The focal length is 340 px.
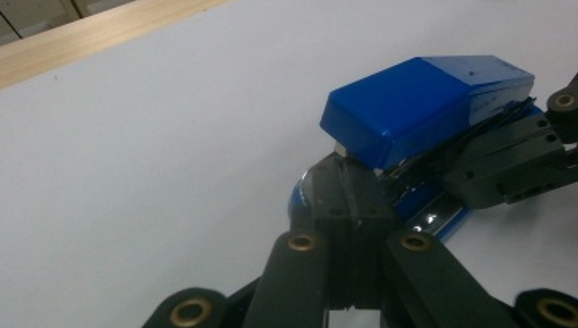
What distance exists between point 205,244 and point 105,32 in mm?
237

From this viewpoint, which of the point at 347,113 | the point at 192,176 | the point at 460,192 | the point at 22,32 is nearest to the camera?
the point at 347,113

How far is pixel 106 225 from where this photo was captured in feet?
0.493

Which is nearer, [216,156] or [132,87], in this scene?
[216,156]

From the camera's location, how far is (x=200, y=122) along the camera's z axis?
0.187 m

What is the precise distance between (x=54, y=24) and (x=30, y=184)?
124.8cm

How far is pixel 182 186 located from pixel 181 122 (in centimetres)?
4.3

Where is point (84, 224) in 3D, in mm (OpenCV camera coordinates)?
(-87, 26, 151)

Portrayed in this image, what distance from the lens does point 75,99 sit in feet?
0.667

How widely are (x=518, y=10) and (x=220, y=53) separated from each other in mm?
222

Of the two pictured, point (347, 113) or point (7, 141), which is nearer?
point (347, 113)

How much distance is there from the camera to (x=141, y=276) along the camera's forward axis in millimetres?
135

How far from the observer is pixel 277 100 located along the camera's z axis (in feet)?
0.642

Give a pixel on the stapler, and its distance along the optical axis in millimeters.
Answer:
[428,102], 96 millimeters

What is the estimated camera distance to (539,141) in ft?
0.359

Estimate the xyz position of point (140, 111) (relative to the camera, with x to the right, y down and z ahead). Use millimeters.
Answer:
(-82, -29, 195)

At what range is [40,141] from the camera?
0.183 meters

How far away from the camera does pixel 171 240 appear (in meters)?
0.145
